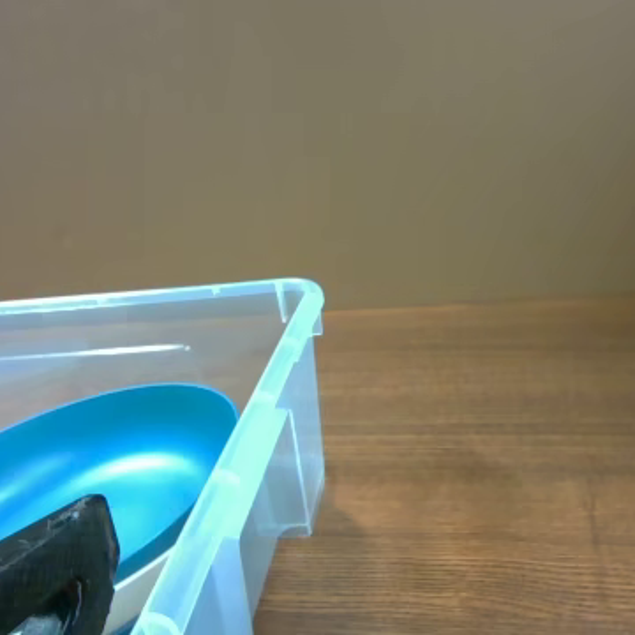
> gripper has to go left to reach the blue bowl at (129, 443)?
Yes
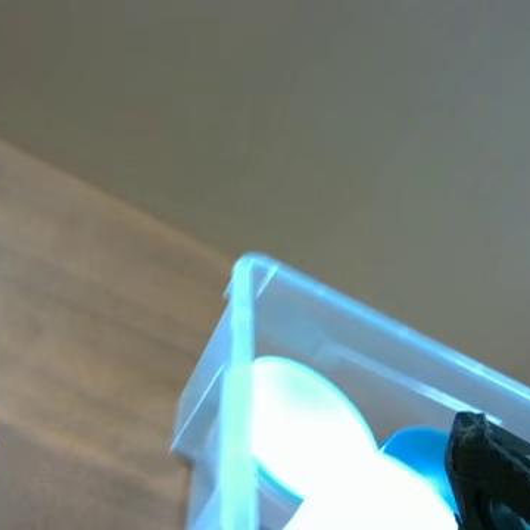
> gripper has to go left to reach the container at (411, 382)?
No
